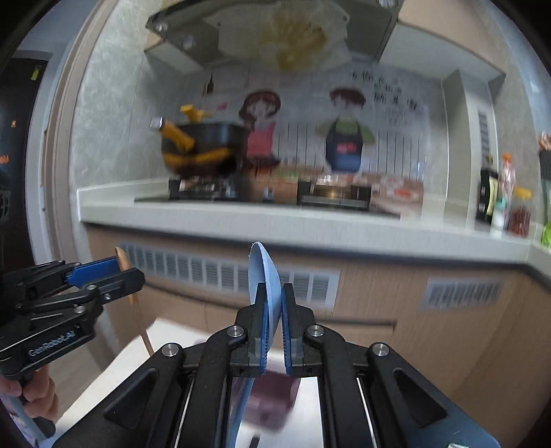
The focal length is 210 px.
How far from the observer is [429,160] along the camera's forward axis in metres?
0.741

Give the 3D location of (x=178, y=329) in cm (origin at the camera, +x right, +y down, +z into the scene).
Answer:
(-25.3, 25.4, 48.1)

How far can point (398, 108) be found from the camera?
71.5 centimetres

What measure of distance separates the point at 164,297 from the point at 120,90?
2.611 ft

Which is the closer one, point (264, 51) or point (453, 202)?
point (264, 51)

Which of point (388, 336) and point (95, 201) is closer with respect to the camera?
point (388, 336)

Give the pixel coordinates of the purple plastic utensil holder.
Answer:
(272, 399)

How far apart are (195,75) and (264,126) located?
543 millimetres

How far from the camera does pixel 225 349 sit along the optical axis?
0.071 m

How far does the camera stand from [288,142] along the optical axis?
87.1 centimetres

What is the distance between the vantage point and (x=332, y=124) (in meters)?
0.810

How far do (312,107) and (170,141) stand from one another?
614 mm

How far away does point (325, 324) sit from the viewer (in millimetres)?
419

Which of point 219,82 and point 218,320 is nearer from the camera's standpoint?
point 218,320

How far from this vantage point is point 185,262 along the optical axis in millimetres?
445

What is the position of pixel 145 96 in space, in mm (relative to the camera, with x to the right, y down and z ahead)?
(-572, -609, 661)

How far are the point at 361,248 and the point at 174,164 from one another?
57.0 cm

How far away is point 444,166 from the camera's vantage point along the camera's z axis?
72.6 centimetres

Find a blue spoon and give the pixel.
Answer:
(263, 275)
